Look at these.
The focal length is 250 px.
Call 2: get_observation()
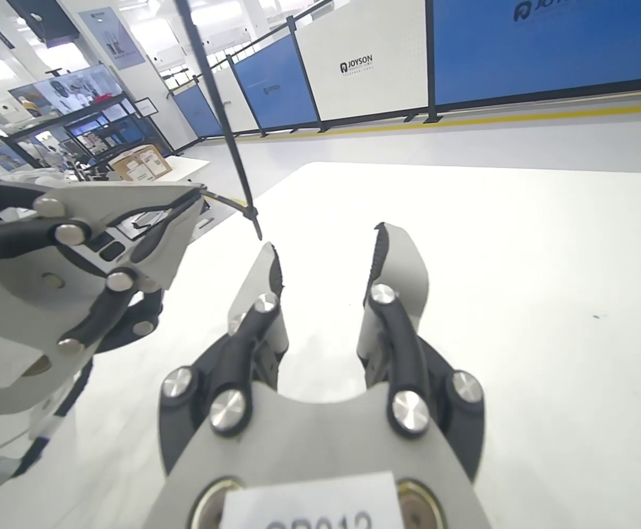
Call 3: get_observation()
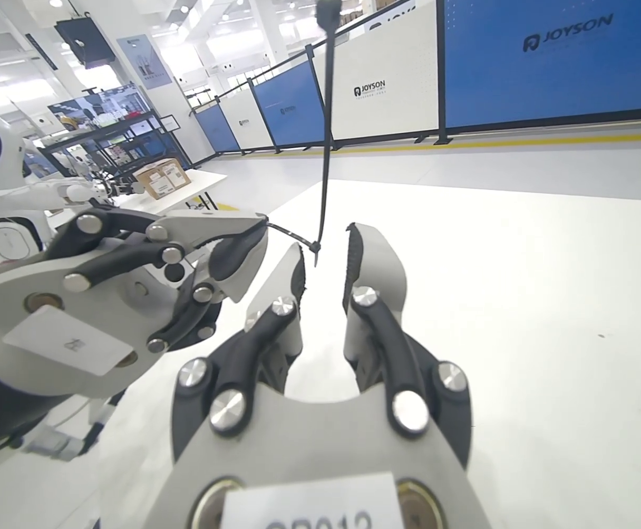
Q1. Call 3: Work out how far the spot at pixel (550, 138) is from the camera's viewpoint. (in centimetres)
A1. 151.5

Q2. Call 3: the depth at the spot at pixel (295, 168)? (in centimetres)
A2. 272.5

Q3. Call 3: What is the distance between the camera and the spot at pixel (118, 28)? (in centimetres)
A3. 351.0

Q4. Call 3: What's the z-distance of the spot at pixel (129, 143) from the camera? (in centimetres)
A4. 331.7

